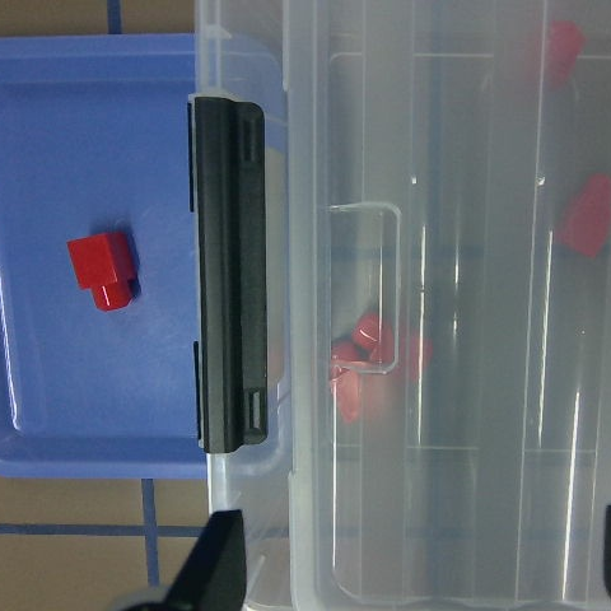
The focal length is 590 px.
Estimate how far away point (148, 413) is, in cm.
47.9
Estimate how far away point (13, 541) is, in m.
0.505
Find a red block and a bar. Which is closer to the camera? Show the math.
Red block: pixel (99, 270), depth ≈ 43.5 cm
Bar: pixel (229, 267), depth ≈ 29.2 cm
Depths: 29.2 < 43.5
Answer: bar
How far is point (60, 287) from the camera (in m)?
0.465
